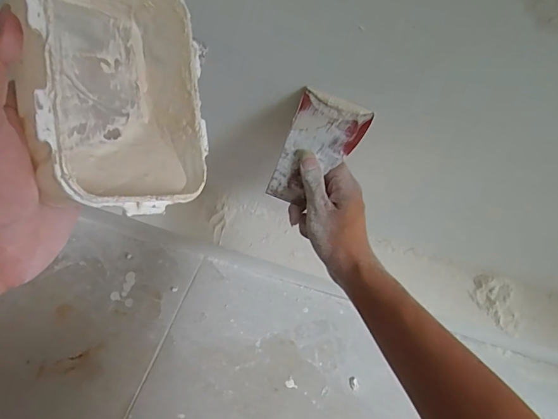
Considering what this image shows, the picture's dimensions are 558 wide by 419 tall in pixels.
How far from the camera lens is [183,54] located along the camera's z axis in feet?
0.875

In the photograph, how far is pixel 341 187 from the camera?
1.380 feet

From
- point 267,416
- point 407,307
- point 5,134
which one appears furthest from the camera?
point 267,416

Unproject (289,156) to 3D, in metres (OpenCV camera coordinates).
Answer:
(0.011, -0.057, 0.434)

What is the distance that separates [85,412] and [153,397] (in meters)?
0.093

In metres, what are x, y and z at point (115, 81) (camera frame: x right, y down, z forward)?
(-0.108, -0.084, 0.268)

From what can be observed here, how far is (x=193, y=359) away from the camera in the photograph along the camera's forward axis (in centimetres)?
61.4

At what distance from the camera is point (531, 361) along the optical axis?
636 mm

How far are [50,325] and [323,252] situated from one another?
1.534ft

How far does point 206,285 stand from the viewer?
66.2cm

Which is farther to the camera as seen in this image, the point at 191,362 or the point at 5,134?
the point at 191,362

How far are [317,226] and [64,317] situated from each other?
17.89 inches

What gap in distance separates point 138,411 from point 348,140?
479 mm

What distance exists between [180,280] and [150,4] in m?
0.477

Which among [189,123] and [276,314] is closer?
[189,123]

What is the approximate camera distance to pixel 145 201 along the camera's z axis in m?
0.226

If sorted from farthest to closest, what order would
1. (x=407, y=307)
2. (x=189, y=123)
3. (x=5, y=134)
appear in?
(x=407, y=307) → (x=189, y=123) → (x=5, y=134)

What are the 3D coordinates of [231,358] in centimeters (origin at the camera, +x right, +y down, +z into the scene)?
(-7.1, 22.5, 61.6)

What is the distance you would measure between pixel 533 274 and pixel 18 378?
2.530 feet

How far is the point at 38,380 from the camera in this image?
59.1 cm

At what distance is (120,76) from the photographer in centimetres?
27.2

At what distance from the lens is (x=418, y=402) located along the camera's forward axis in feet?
1.128

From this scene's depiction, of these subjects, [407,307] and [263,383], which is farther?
[263,383]
